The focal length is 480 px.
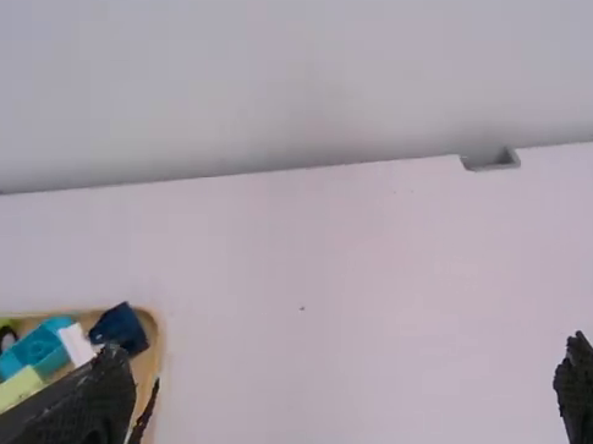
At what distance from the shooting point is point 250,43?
1.489ft

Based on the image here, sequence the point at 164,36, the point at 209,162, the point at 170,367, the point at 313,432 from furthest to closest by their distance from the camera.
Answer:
the point at 209,162 > the point at 164,36 > the point at 170,367 > the point at 313,432

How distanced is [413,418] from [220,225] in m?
0.260

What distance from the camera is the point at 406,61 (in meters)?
0.475

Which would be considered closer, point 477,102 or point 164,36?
point 164,36

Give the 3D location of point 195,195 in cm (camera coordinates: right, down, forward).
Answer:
(-10.9, -3.0, 52.9)

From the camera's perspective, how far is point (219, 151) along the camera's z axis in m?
0.551

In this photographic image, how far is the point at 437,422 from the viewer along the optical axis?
0.355 metres

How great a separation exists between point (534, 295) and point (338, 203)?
0.211 m

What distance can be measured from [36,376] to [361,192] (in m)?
0.332

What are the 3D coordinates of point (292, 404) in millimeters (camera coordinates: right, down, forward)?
(-2, 140, 374)

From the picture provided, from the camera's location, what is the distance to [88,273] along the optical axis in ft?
1.547

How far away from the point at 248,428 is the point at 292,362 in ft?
0.195

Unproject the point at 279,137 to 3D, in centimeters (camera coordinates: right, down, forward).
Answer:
(-1.9, -9.5, 54.0)

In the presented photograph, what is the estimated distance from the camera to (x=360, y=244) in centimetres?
46.8

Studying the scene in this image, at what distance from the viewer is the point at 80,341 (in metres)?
0.375

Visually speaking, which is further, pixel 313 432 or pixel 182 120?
pixel 182 120

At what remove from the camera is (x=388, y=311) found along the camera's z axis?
0.419 meters

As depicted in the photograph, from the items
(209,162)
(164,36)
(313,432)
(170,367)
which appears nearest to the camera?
(313,432)

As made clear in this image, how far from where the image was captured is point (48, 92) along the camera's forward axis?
1.586 feet

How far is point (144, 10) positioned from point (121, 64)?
62 mm

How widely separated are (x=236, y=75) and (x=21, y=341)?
0.983ft

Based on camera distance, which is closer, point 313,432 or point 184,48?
point 313,432
